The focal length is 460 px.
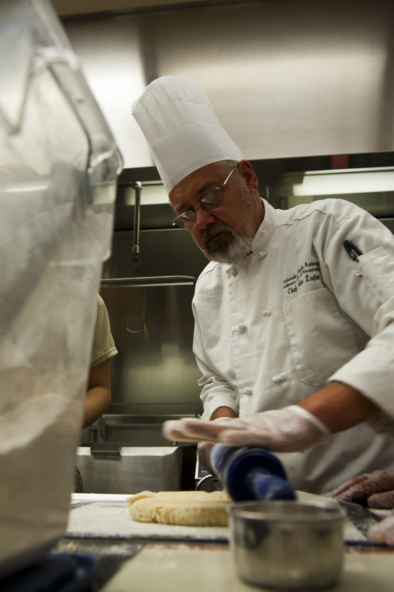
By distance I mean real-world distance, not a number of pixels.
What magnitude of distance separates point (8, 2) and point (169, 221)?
218 centimetres

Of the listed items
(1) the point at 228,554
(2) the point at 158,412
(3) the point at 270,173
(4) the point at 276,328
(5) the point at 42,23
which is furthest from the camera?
(2) the point at 158,412

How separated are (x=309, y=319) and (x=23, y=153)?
0.92 meters

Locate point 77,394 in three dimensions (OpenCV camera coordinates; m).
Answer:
(-0.14, 0.11, 0.53)

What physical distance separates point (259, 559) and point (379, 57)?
7.48ft

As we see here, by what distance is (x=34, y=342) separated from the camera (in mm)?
481

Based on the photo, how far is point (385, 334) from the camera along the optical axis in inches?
35.4

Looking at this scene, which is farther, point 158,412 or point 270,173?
point 158,412

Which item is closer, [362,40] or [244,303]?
[244,303]

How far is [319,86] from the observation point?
7.00 ft

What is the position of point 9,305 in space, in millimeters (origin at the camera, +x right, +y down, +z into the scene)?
(-205, 10, 499)

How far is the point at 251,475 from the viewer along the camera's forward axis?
64cm

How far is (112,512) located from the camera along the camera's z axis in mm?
915

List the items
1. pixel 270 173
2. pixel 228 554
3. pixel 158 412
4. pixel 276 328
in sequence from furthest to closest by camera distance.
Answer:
1. pixel 158 412
2. pixel 270 173
3. pixel 276 328
4. pixel 228 554

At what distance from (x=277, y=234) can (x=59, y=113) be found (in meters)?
1.02

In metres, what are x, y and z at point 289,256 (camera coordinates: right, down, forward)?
(0.27, -0.12, 1.37)

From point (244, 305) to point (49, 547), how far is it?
3.33ft

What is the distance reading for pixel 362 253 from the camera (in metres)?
1.13

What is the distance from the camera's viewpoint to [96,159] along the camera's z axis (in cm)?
53

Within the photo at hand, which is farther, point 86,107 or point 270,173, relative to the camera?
point 270,173

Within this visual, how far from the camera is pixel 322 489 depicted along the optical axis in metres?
1.20

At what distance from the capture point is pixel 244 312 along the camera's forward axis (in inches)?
55.7

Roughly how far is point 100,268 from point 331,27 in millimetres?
2153
